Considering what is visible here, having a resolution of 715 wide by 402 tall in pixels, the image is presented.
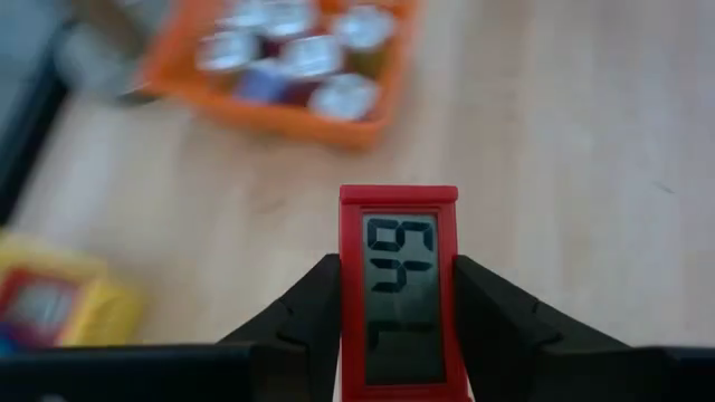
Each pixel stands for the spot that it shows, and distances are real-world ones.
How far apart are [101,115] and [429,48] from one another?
9.97 inches

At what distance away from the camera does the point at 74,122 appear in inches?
10.98

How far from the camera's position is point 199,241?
235mm

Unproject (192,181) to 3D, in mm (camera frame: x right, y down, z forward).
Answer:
(-116, -16, 249)

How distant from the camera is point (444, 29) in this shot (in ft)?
0.83

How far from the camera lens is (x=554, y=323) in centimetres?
6.6

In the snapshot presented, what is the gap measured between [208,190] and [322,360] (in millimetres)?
202

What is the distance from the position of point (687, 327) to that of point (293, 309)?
8.38 inches

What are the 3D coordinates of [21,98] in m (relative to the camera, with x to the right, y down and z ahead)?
(-0.258, -0.081, 0.273)

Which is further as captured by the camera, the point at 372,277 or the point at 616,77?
the point at 616,77

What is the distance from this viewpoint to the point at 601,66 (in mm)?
229

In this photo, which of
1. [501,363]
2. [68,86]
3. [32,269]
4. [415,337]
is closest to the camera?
[501,363]

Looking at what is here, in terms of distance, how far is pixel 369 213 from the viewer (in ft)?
0.33

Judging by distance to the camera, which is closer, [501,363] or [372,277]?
[501,363]

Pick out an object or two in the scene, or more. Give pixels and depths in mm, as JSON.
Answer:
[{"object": "small red timer", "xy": [399, 293], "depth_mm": 94}, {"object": "orange tray", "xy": [280, 67], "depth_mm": 224}, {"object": "yellow tray", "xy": [56, 302], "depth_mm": 214}]

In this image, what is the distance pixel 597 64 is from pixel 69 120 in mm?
383

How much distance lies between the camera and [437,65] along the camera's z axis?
24.7 cm

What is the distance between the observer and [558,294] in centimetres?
19.4
